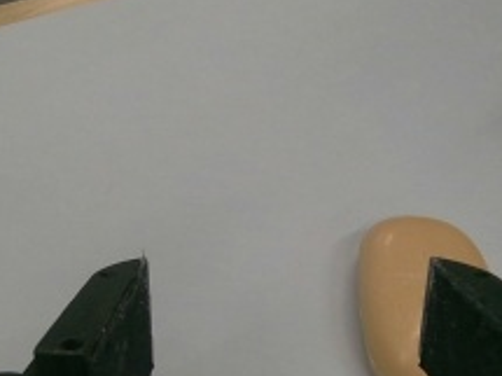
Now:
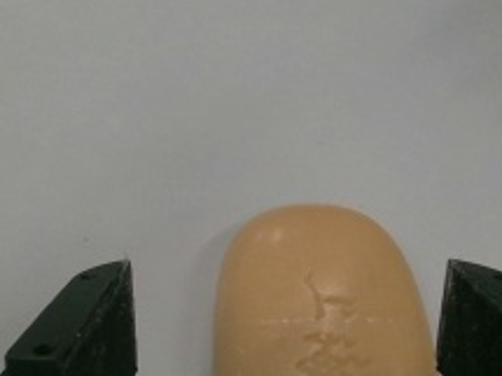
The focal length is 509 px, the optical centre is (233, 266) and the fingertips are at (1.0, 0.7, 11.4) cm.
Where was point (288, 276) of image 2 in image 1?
[393, 271]
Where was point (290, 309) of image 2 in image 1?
[395, 296]
